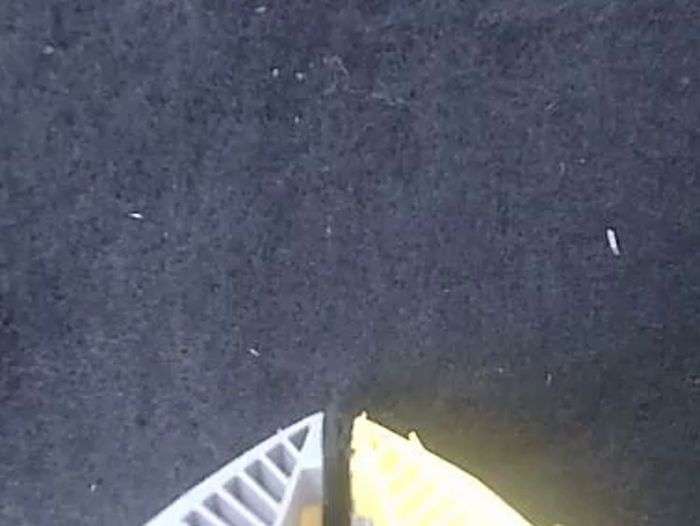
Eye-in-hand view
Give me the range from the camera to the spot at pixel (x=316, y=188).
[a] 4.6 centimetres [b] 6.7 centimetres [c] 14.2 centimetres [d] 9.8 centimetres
[c] 14.2 centimetres
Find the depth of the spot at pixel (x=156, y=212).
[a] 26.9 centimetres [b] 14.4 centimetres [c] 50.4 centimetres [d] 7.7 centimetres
[b] 14.4 centimetres
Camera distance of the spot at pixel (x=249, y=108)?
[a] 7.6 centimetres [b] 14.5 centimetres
[b] 14.5 centimetres
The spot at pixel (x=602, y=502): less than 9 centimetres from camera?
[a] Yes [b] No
[b] No
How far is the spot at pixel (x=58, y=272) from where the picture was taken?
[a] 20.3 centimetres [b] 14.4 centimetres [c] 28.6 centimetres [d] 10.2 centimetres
[b] 14.4 centimetres
